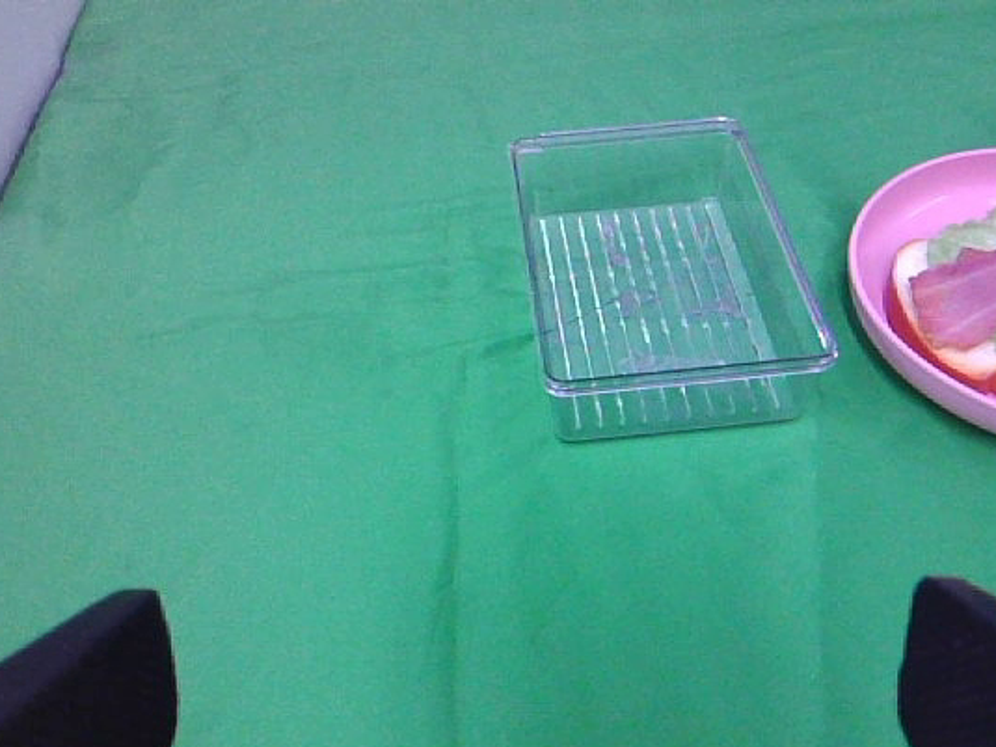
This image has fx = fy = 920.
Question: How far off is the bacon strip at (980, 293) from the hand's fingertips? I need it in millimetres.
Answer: It measures 412 millimeters.

